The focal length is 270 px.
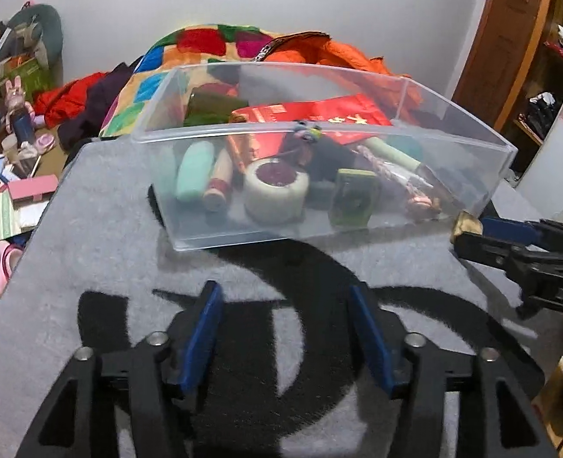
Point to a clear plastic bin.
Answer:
(452, 143)

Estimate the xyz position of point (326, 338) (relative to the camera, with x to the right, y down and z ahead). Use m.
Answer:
(0.020, 0.050, 0.113)

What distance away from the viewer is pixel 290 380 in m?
0.097

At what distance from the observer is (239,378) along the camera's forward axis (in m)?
0.096

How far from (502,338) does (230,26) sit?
39.02 inches

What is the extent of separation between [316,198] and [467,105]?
95.62 inches

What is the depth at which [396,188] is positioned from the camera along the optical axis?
144 millimetres

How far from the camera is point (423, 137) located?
11.9 centimetres

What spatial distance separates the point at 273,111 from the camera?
0.620 ft

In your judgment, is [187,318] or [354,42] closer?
[187,318]

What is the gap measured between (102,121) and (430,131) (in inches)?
31.03

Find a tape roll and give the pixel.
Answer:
(276, 191)

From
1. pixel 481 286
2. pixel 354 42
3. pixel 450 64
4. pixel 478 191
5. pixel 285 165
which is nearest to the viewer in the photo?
pixel 285 165

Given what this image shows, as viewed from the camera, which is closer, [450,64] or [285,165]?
[285,165]

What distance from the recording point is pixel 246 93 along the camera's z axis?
0.740 feet

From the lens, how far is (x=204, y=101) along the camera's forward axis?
190 millimetres

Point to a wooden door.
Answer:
(504, 26)

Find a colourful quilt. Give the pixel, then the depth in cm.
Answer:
[200, 43], 61.3 cm

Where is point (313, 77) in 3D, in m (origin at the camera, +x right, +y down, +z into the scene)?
(0.031, -0.146, 0.228)

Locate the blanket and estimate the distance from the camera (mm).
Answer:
(92,243), 134 mm

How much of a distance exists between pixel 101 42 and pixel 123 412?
6.109ft

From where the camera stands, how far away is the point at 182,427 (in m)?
0.076
